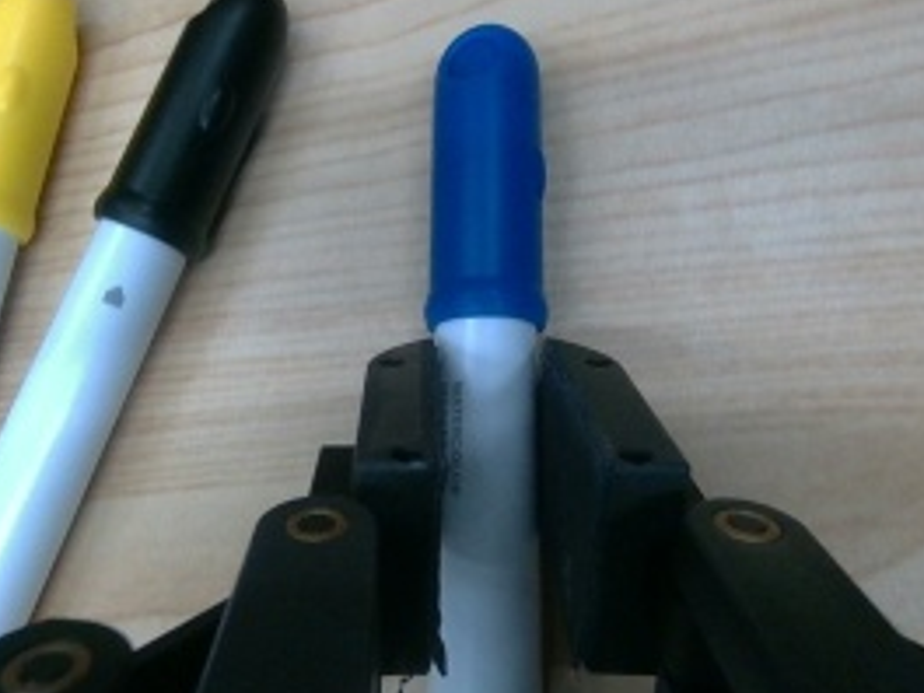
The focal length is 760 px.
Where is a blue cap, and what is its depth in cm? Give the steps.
Location: (488, 145)
Opposite edges: (432, 176), (544, 176)
Apparent span = 544 - 432 = 112 px
Actual span ≈ 1.4 cm
Distance = focal length * actual span / apparent span = 760 * 1.4 / 112 = 9.5 cm
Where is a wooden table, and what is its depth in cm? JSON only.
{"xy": [894, 218], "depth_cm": 11.0}
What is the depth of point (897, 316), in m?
0.107
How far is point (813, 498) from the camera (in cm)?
10.4
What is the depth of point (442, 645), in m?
0.087
